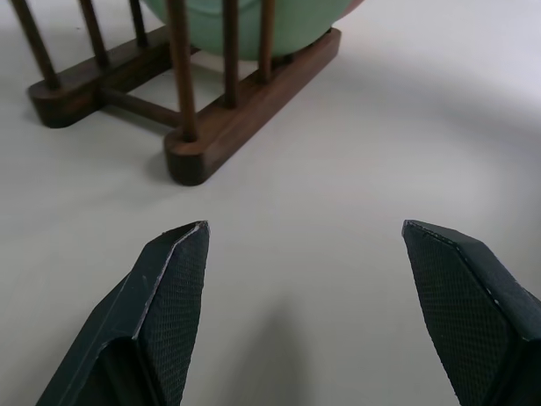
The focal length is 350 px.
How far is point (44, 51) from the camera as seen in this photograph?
0.604 feet

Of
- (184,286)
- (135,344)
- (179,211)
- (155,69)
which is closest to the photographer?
(135,344)

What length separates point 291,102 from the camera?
0.242 meters

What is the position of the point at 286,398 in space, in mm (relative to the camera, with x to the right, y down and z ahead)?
(5, 61, 108)

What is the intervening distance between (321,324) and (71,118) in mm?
180

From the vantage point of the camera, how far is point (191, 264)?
0.289 feet

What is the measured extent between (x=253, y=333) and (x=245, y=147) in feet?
0.371

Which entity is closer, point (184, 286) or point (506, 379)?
point (506, 379)

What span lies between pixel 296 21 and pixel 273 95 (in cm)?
4.4

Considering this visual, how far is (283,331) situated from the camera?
12.3 centimetres

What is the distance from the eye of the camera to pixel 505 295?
63mm

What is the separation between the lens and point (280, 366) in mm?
115

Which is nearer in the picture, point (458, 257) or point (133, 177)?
point (458, 257)

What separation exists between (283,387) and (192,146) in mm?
111

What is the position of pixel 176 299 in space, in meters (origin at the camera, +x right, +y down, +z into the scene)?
(-0.020, 0.021, 0.074)

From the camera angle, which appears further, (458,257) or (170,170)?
(170,170)

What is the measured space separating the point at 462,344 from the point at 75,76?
0.763 feet

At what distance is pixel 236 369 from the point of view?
4.39 inches

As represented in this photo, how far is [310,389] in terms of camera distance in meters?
0.110

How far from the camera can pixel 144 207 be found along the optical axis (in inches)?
6.39

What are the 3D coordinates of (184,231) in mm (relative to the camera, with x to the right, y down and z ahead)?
(-22, 7, 89)

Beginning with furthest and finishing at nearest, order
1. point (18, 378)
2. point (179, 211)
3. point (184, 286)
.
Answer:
1. point (179, 211)
2. point (18, 378)
3. point (184, 286)

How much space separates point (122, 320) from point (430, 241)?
0.072 m
